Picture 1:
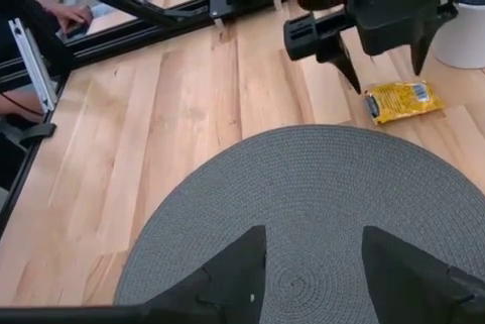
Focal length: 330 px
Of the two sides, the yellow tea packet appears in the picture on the right.
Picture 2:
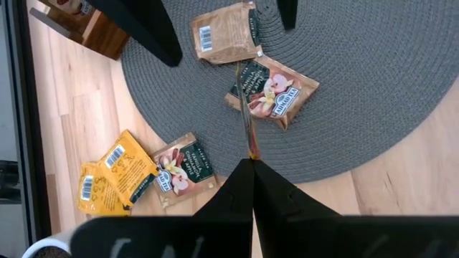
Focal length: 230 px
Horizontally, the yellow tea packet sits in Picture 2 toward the left.
